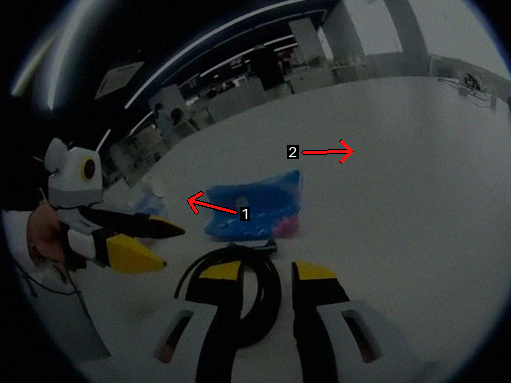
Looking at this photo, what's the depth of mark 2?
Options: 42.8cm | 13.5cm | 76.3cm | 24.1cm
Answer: 24.1cm
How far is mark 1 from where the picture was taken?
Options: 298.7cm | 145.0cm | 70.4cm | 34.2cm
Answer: 34.2cm
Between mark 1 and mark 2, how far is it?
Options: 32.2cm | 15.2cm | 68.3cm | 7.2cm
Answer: 32.2cm
